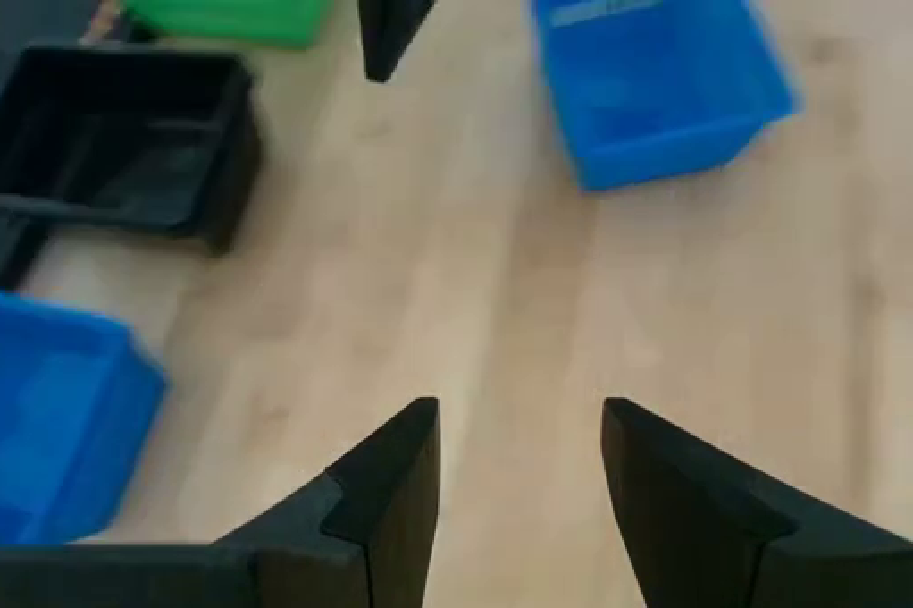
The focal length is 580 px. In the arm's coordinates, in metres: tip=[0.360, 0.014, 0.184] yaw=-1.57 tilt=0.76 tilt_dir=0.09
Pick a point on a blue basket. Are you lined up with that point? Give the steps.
Blue basket: pixel (667, 81)
Spot straight below the gripper: (525, 521)
Gap right in the image ~ 0.101 m
Gap up in the image ~ 0.260 m
Image right, in the arm's axes = (cos(yaw), sin(yaw)) = (cos(-1.57), sin(-1.57)) = (0.001, -1.000)
Image up, in the arm's axes = (-sin(yaw), cos(yaw)) = (1.000, 0.001)
Move = gap right * image right + gap up * image up = 0.101 * (0.001, -1.000) + 0.260 * (1.000, 0.001) = (0.260, -0.101) m
Target = tip + move = (0.360, 0.014) + (0.260, -0.101) = (0.620, -0.087) m
Distance to move = sqrt(0.260**2 + (-0.101)**2) = 0.279 m
Lined up (within 0.02 m)? 0.279 >= 0.02, so no
